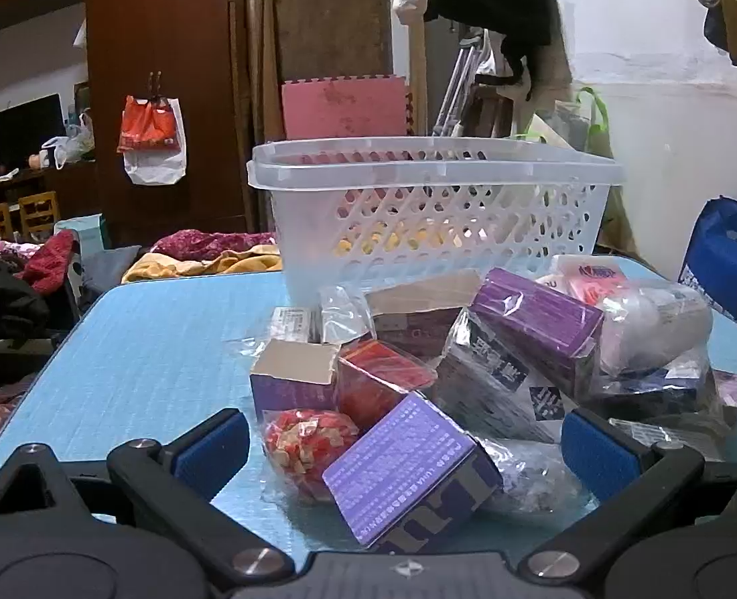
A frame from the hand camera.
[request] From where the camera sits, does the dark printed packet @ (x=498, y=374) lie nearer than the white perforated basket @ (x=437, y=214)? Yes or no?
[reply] yes
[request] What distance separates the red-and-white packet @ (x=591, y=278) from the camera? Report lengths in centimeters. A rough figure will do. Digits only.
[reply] 31
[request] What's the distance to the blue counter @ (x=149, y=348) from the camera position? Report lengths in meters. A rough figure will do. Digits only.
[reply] 0.35
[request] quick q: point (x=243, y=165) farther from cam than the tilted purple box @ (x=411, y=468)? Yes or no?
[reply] yes
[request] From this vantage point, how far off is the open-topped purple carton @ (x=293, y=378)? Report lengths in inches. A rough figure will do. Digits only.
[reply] 9
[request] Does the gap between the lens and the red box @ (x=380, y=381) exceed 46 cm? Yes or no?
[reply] no
